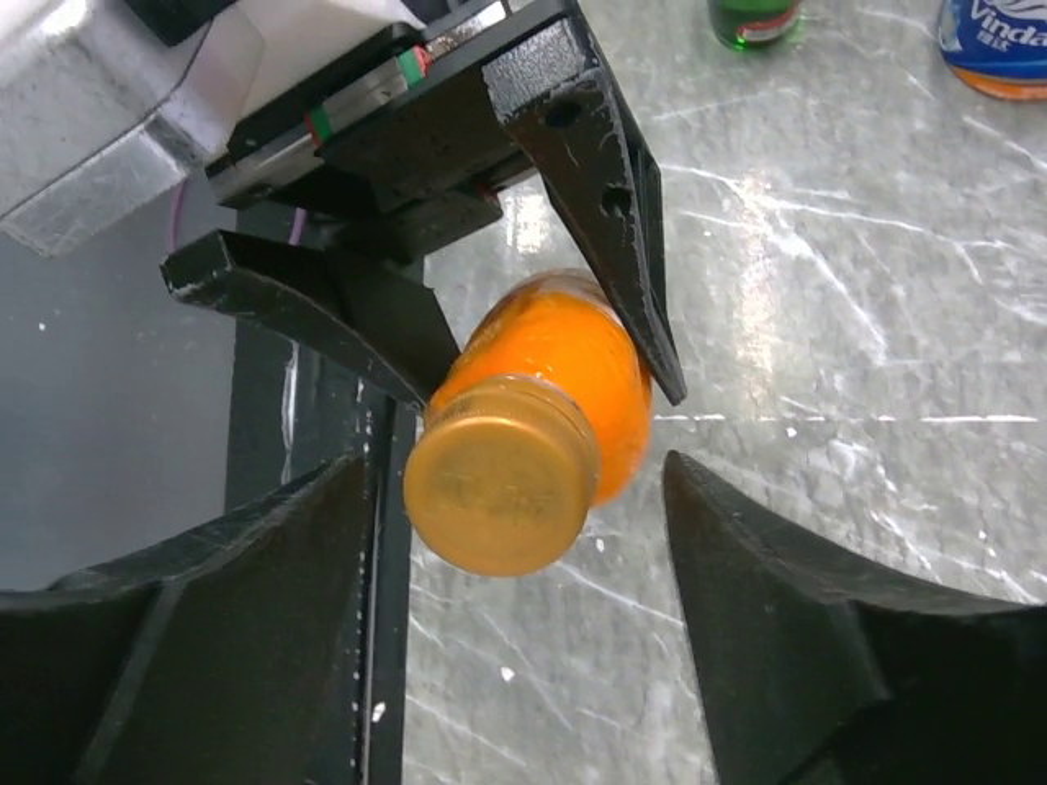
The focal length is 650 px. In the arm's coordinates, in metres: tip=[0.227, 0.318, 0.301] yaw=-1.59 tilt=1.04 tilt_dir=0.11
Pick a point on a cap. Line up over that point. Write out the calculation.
Cap: pixel (503, 466)
Spot straight below the gripper: (512, 468)
Gap right in the picture ≈ 0.004 m
Gap up in the picture ≈ 0.000 m
Picture right, in the arm's axes = (cos(yaw), sin(yaw)) = (cos(-1.59), sin(-1.59)) = (-0.019, -1.000)
Picture up, in the arm's axes = (-sin(yaw), cos(yaw)) = (1.000, -0.019)
Move = gap right * picture right + gap up * picture up = 0.004 * (-0.019, -1.000) + 0.000 * (1.000, -0.019) = (0.000, -0.004) m
Target = tip + move = (0.227, 0.318) + (0.000, -0.004) = (0.227, 0.314) m
Length of the move = sqrt(0.000^2 + (-0.004)^2) = 0.004 m
Lined up before the move (within 0.02 m)? 0.004 < 0.02, so yes
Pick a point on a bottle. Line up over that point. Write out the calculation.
Bottle: pixel (535, 434)
Spot straight below the gripper: (512, 468)
Gap right in the picture ≈ 0.011 m
Gap up in the picture ≈ 0.006 m
Picture right, in the arm's axes = (cos(yaw), sin(yaw)) = (cos(-1.59), sin(-1.59)) = (-0.019, -1.000)
Picture up, in the arm's axes = (-sin(yaw), cos(yaw)) = (1.000, -0.019)
Move = gap right * picture right + gap up * picture up = 0.011 * (-0.019, -1.000) + 0.006 * (1.000, -0.019) = (0.006, -0.011) m
Target = tip + move = (0.227, 0.318) + (0.006, -0.011) = (0.233, 0.307) m
Length of the move = sqrt(0.006^2 + (-0.011)^2) = 0.013 m
Lined up before the move (within 0.02 m)? 0.013 < 0.02, so yes
